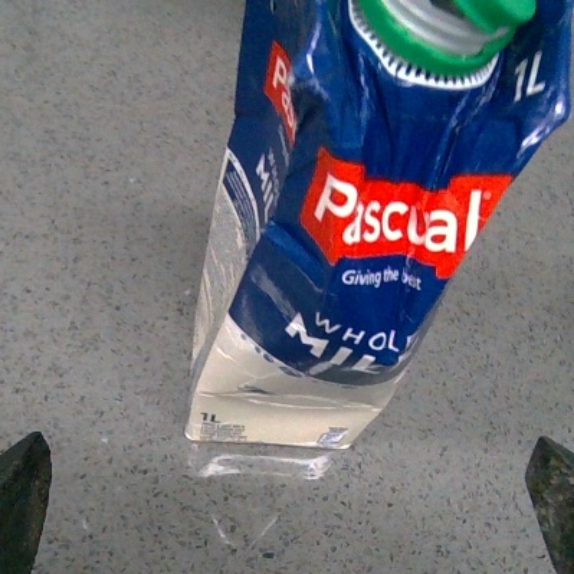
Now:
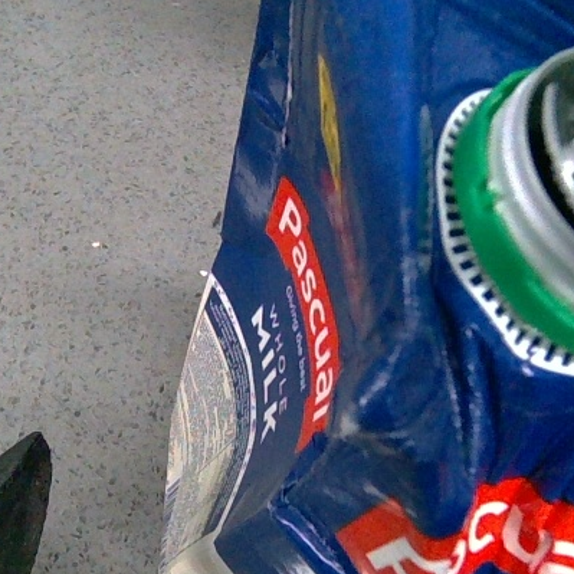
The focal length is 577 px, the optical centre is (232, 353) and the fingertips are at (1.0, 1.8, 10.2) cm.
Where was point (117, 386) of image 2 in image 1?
[150, 288]
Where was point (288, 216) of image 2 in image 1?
[278, 72]
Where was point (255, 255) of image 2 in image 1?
[257, 119]
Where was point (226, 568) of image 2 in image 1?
[237, 330]
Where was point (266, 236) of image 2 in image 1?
[264, 99]
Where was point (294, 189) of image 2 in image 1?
[280, 47]
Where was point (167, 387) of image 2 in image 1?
[192, 290]
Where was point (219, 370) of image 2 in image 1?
[233, 229]
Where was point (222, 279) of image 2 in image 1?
[235, 149]
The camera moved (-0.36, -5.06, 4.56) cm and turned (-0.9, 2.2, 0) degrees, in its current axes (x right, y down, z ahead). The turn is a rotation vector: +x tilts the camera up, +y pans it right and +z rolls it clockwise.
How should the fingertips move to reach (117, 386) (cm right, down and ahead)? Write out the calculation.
In image 1: (150, 288)
Lens distortion: small
Without the rotation = (150, 288) rotated by (0.9, -2.2, 0) degrees = (127, 278)
Disparity in y = 278 - 386 = -108 px
Pixels from centre = 278 - 353 = -75 px
Depth = (focal length * move down - pixels from centre * move ahead) / disparity = (577 * (-5.06) - (-75) * 4.56) / (-108) = (-2919.62 - (-342)) / (-108) = -2577.62 / (-108) = 23.9 cm
Right of the camera = (x - centre x) * depth / focal length = (117 - 232) * 23.9 / 577 = -4.8 cm
Down from the camera = (y - centre y) * depth / focal length = (386 - 353) * 23.9 / 577 = 1.4 cm
Offset = (right, down, depth) - fingertips = (-4.8, 1.4, 23.9) - (1.0, 1.8, 10.2) = (-5.8, -0.4, 13.7) cm
Between the fingers? no
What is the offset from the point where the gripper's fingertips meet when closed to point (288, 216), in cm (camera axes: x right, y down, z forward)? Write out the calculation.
In image 1: (278, 72)
Lens distortion: small
Without the rotation = (278, 72) rotated by (0.9, -2.2, 0) degrees = (256, 61)
Disparity in y = 61 - 216 = -155 px
Pixels from centre = 61 - 353 = -292 px
Depth = (focal length * move down - pixels from centre * move ahead) / disparity = (577 * (-5.06) - (-292) * 4.56) / (-155) = (-2919.62 - (-1331.52)) / (-155) = -1588.1 / (-155) = 10.2 cm
Right of the camera = (x - centre x) * depth / focal length = (288 - 232) * 10.2 / 577 = 1.0 cm
Down from the camera = (y - centre y) * depth / focal length = (216 - 353) * 10.2 / 577 = -2.4 cm
Offset = (right, down, depth) - fingertips = (1.0, -2.4, 10.2) - (1.0, 1.8, 10.2) = (0.0, -4.2, 0.0) cm
Between the fingers? no
